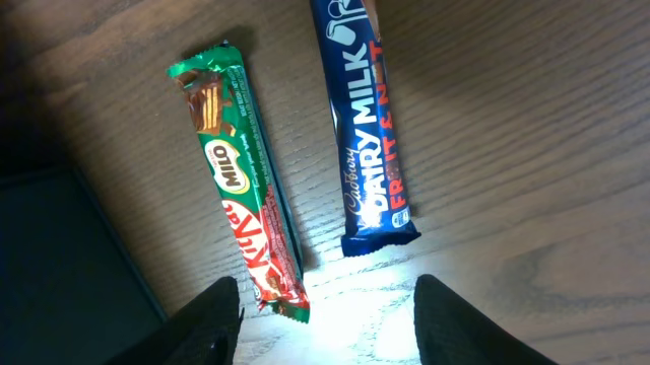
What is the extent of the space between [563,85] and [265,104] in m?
0.139

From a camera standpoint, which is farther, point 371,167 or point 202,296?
point 371,167

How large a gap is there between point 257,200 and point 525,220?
0.134 metres

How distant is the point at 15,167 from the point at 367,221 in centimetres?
21.2

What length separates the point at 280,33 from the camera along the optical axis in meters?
0.157

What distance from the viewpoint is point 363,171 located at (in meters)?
0.148

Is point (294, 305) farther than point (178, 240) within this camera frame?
No

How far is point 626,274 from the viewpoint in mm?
166

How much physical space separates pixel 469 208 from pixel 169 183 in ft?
0.537

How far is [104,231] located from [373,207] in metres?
0.160

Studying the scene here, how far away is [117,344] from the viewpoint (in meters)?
0.176

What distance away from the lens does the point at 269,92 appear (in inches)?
6.50

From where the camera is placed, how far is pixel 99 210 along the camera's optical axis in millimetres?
195

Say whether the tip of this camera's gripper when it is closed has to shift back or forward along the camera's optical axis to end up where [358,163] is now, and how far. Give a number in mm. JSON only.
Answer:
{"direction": "forward", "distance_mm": 52}

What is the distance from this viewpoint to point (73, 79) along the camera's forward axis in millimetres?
177

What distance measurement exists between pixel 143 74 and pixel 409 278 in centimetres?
18.0

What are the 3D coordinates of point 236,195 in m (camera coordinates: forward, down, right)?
(0.155, 0.007, -0.040)

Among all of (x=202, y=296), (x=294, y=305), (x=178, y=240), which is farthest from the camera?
(x=178, y=240)

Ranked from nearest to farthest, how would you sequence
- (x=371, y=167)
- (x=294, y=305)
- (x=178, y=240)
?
(x=371, y=167) → (x=294, y=305) → (x=178, y=240)

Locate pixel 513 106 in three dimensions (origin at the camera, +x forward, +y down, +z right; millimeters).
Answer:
(152, -35, 89)

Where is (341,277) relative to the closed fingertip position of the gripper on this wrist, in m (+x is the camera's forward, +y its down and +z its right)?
(0.093, 0.020, 0.011)

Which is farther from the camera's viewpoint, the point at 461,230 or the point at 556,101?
the point at 461,230

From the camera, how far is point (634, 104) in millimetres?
145

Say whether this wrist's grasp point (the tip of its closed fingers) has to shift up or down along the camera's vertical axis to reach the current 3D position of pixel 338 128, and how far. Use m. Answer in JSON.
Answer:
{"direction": "up", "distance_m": 0.058}

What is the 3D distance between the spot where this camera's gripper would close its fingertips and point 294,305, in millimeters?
83

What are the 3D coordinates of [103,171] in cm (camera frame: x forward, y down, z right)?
(19.0, -0.5, -12.7)

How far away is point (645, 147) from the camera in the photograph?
149mm
